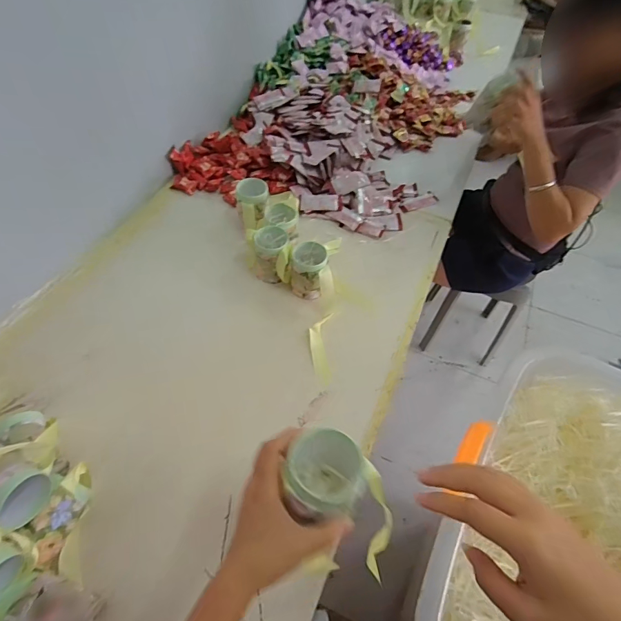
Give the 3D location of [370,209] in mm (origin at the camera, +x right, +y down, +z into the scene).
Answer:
(141, -239, 935)

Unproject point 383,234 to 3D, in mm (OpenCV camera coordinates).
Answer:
(167, -175, 907)

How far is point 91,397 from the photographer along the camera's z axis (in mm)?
674

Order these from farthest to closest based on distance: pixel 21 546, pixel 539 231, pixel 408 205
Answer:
pixel 408 205, pixel 539 231, pixel 21 546

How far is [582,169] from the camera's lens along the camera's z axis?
82.5 cm

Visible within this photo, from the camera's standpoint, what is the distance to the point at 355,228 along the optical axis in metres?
0.909

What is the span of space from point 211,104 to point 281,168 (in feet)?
0.994

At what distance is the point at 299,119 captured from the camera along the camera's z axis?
3.521 ft

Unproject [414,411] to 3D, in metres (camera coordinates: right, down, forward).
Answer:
(0.366, 0.356, 1.396)

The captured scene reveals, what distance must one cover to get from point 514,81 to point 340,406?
69.5cm

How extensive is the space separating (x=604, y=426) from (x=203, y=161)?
98.9 cm

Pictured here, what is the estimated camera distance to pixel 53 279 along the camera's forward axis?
80.0 cm

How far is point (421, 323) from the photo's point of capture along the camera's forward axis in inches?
63.58

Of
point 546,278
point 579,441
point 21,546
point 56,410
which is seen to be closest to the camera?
point 21,546

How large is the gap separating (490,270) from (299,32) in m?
0.966

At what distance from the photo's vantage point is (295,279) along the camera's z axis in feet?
2.599

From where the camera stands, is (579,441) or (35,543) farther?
(579,441)

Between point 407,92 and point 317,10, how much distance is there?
1.383ft

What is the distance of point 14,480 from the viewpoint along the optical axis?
1.489 feet

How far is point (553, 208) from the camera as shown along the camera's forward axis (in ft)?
2.706

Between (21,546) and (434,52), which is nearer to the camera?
(21,546)

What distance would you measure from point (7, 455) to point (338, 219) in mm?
732

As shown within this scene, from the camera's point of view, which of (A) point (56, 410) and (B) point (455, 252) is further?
(B) point (455, 252)
